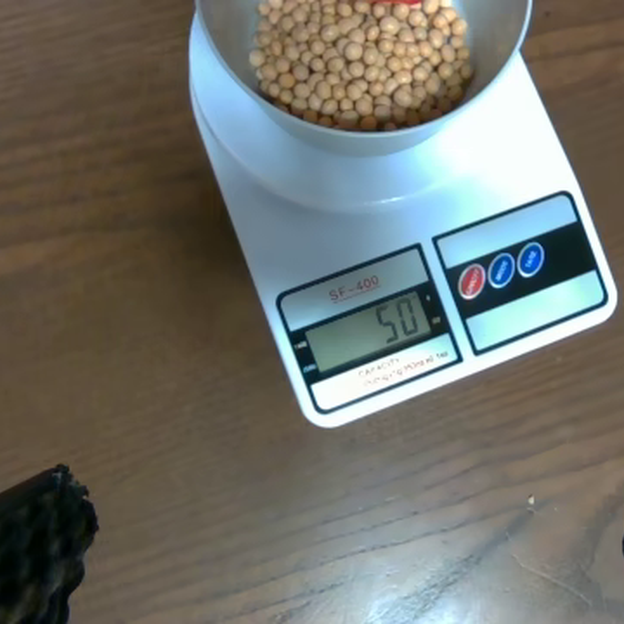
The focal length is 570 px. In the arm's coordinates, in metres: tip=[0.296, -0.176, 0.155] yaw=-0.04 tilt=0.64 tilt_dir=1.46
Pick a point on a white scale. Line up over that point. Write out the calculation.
White scale: pixel (425, 259)
Where the gripper would land: (341, 451)
Error right in the image ~ 0.036 m
Error up in the image ~ 0.085 m
Image right, in the arm's axes = (cos(yaw), sin(yaw)) = (cos(-0.04), sin(-0.04)) = (0.999, -0.040)
Image up, in the arm's axes = (-sin(yaw), cos(yaw)) = (0.040, 0.999)
Move = error right * image right + error up * image up = 0.036 * (0.999, -0.040) + 0.085 * (0.040, 0.999) = (0.039, 0.083) m
Target = tip + move = (0.296, -0.176) + (0.039, 0.083) = (0.335, -0.093) m
Distance to move = sqrt(0.039**2 + 0.083**2) = 0.092 m
Lined up to begin with (within 0.02 m)? 0.092 >= 0.02, so no
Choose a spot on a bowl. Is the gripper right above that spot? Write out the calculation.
Bowl: pixel (494, 49)
Where the gripper would land: (341, 451)
Error right in the image ~ 0.054 m
Error up in the image ~ 0.152 m
Image right, in the arm's axes = (cos(yaw), sin(yaw)) = (cos(-0.04), sin(-0.04)) = (0.999, -0.040)
Image up, in the arm's axes = (-sin(yaw), cos(yaw)) = (0.040, 0.999)
Move = error right * image right + error up * image up = 0.054 * (0.999, -0.040) + 0.152 * (0.040, 0.999) = (0.060, 0.150) m
Target = tip + move = (0.296, -0.176) + (0.060, 0.150) = (0.356, -0.026) m
Distance to move = sqrt(0.060**2 + 0.150**2) = 0.162 m
Lined up (within 0.02 m)? 0.162 >= 0.02, so no
